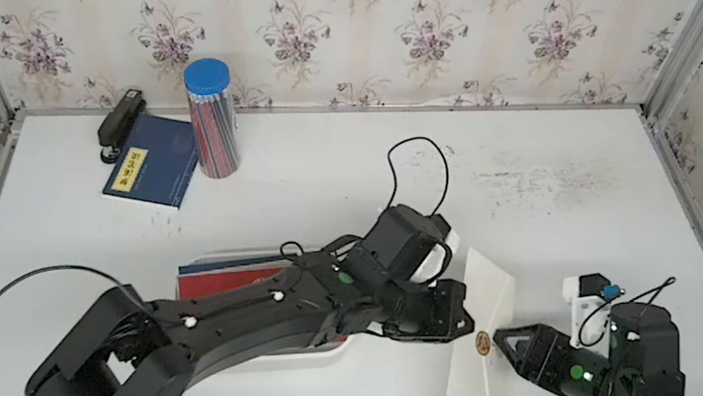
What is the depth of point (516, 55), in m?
1.196
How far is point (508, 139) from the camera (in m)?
1.213
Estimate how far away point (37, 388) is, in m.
0.511
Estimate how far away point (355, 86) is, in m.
1.248
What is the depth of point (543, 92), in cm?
126.3
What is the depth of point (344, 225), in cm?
63.3
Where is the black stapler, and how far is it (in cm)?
(116, 126), 114.6 cm
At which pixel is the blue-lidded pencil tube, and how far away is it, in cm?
(209, 85), 99.7 cm
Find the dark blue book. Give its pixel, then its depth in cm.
(159, 156), 115.4 cm
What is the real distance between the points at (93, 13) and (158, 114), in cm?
21.3
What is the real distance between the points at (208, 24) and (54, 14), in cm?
24.7
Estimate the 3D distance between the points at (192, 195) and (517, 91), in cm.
61.9
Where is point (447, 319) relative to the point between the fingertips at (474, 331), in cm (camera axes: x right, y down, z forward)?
-5.1, -3.4, -9.1
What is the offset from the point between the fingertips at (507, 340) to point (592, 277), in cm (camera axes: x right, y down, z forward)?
8.1, -9.1, -6.9
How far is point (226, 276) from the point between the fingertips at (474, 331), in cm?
33.1
